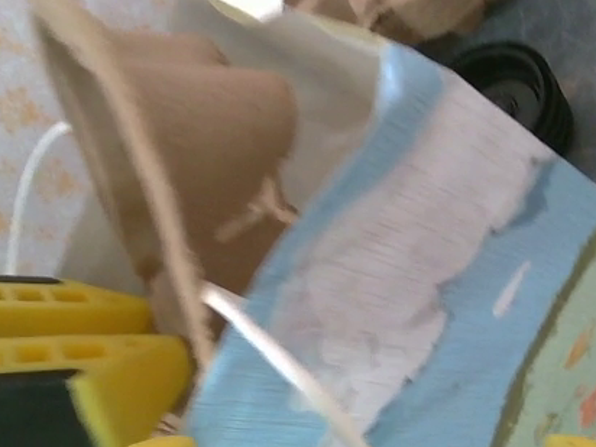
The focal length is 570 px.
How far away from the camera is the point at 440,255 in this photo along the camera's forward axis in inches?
5.87

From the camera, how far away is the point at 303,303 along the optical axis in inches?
5.14

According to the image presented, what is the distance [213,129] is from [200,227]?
0.073 feet

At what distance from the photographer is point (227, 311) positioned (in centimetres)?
11.9

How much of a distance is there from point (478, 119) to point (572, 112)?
0.869ft

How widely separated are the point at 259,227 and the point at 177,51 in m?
0.054

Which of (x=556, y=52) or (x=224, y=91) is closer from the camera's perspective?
(x=224, y=91)

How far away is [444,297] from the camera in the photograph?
6.17 inches

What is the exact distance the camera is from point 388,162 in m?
0.127

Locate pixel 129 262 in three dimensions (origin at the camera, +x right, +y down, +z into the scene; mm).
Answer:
(-61, 15, 215)

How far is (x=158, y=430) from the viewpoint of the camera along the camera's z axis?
16.4cm

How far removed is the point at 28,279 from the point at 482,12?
1.192 ft

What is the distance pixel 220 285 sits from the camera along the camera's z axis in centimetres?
13.6

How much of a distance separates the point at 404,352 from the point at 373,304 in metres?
0.022

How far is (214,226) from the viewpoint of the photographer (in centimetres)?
13.4

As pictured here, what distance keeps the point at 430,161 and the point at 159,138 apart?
0.062 metres

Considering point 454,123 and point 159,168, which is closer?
point 159,168

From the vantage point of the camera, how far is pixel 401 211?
13.6cm

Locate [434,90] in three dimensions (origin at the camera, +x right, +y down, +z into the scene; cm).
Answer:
(3.1, -3.0, 12.5)

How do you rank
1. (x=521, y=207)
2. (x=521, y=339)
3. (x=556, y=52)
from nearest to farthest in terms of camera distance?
1. (x=521, y=207)
2. (x=521, y=339)
3. (x=556, y=52)

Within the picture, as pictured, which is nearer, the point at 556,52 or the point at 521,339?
the point at 521,339

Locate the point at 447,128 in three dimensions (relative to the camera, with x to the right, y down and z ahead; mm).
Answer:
(36, -23, 133)

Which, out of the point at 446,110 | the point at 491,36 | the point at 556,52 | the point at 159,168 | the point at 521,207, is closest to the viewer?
the point at 159,168
